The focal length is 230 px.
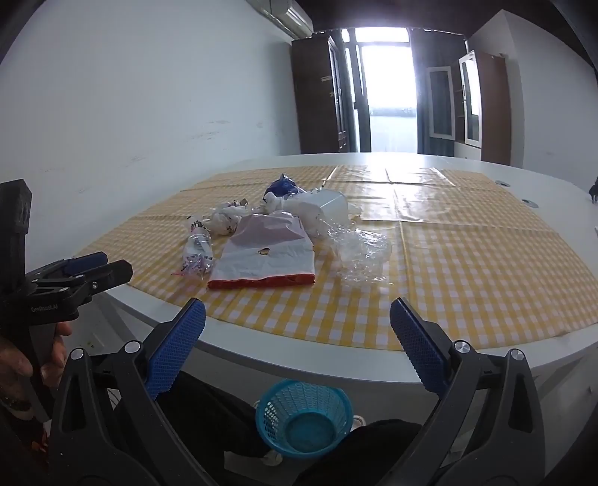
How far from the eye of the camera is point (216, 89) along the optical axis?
1122mm

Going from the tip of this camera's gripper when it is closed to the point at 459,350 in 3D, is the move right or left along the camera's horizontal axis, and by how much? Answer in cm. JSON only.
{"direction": "right", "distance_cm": 5.8}

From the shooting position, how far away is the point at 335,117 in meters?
2.238

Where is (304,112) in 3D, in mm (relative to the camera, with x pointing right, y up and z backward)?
(68, 1403, -2315)

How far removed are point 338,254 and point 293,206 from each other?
0.461ft

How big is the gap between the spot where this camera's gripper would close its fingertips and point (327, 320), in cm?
10.7

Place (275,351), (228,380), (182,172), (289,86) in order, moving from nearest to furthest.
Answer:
(275,351) < (228,380) < (182,172) < (289,86)

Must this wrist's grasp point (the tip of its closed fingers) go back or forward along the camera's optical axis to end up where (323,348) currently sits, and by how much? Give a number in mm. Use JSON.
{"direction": "forward", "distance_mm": 62}

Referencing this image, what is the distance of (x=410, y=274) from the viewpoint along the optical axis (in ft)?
0.862

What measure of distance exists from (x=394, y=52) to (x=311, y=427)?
164.99 inches

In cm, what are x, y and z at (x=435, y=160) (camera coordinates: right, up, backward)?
(64.6, 36.0, -89.7)

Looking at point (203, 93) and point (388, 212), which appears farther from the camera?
point (203, 93)

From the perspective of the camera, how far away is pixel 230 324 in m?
0.227

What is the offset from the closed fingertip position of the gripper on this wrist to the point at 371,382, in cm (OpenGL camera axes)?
(5.9, -8.1, -2.4)

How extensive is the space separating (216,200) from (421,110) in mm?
3283

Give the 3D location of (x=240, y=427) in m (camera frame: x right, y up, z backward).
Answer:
(-0.146, -0.485, -0.423)

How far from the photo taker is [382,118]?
3076 millimetres

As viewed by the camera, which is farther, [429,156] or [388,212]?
[429,156]

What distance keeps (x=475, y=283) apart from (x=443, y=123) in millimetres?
3317

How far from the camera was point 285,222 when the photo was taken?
341 millimetres

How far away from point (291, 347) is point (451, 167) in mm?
941

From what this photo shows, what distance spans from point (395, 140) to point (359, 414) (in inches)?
141.48

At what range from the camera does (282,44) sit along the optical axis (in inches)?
71.24

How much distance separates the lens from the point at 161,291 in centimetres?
28.4

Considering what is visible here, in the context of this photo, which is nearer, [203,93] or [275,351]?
[275,351]

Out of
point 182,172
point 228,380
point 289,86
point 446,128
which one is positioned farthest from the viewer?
point 446,128

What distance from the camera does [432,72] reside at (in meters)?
2.142
